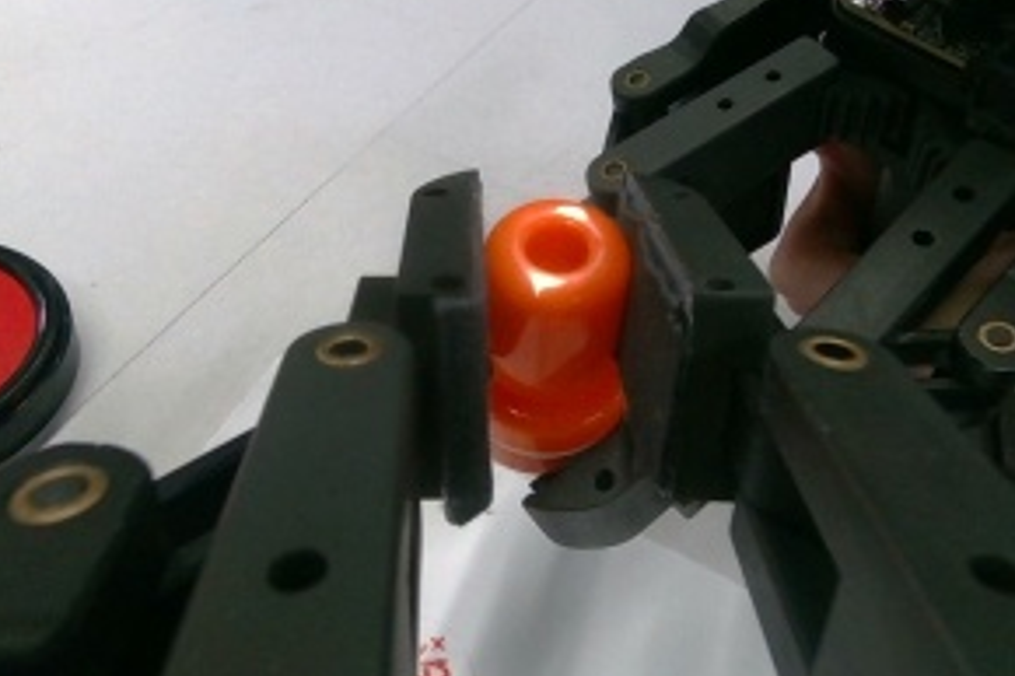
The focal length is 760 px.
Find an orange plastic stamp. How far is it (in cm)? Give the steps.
Position in the image: (554, 246)
Endpoints: (558, 201), (558, 464)
Size in pixels = 464 - 201 = 263 px
Real size ≈ 3.5 cm
Depth = focal length × real size / size in pixels = 760 × 3.5 / 263 = 10.1 cm
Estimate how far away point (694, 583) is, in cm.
17.2
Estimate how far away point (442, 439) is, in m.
0.082
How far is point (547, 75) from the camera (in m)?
0.321
